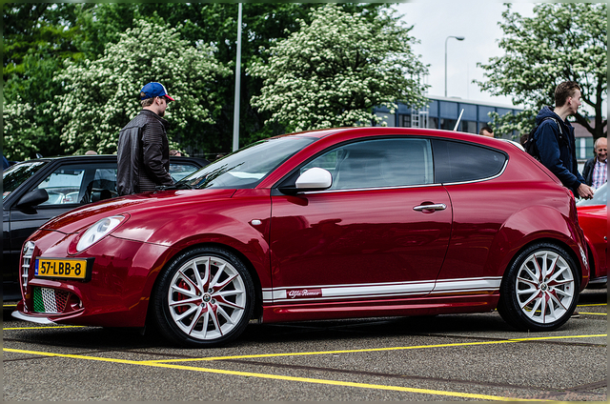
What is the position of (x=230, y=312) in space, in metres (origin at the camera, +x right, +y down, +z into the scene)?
(-0.52, 0.77, 5.47)

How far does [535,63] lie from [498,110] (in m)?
21.5

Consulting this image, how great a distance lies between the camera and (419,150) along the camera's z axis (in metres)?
6.20

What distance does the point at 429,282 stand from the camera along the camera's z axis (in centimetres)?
594

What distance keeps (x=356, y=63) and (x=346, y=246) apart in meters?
30.1

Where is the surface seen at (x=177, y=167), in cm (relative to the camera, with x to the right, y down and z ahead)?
(-139, -38, 852)

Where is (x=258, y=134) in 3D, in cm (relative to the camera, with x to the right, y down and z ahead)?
(-248, -361, 4203)

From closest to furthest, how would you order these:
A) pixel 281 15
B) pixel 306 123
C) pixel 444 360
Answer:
pixel 444 360 < pixel 306 123 < pixel 281 15

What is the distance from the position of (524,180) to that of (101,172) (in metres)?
3.97

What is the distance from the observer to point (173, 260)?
5.28 meters

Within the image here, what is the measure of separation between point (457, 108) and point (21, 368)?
51.1 metres

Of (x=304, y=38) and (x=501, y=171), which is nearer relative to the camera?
(x=501, y=171)

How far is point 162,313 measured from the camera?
207 inches

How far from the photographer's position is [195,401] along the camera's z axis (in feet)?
12.8

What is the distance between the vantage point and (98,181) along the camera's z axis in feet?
24.9

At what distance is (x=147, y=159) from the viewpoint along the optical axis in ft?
22.8

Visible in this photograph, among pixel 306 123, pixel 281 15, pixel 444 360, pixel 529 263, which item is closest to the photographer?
pixel 444 360

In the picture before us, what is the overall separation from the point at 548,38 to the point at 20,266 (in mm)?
33875

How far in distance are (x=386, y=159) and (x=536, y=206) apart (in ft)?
4.28

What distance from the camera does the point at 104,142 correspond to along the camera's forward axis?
1363 inches

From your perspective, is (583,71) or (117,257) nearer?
(117,257)

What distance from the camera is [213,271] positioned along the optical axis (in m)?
5.38

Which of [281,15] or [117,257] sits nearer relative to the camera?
[117,257]
